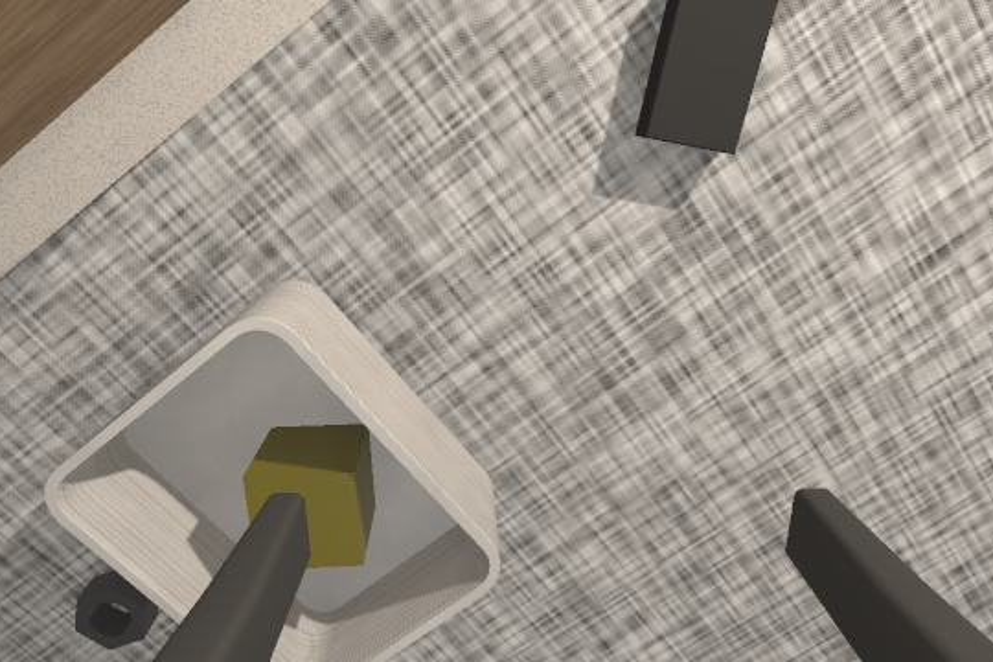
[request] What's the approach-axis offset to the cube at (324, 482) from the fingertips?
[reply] The fingertips would draw even with the cube at (324, 482) after a forward move of 201 millimeters.
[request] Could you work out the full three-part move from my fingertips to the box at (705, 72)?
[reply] The move that takes the tool tip to the box at (705, 72), in its own frame, is 93 millimeters right, 74 millimeters up and 243 millimeters forward.
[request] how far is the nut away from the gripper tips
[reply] Measured from the fingertips, the nut is 409 millimeters away.
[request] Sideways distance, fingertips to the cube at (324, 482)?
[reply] Seen from the wrist camera, the cube at (324, 482) is offset from the fingertips by 87 millimeters left.
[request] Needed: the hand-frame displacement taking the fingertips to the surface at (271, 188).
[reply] Along the gripper's own axes, the surface at (271, 188) is offset from the fingertips by 116 millimeters left, 20 millimeters up and 258 millimeters forward.
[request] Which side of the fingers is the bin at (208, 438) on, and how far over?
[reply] The left-right offset of the bin with respect to the end effector is 163 millimeters left.
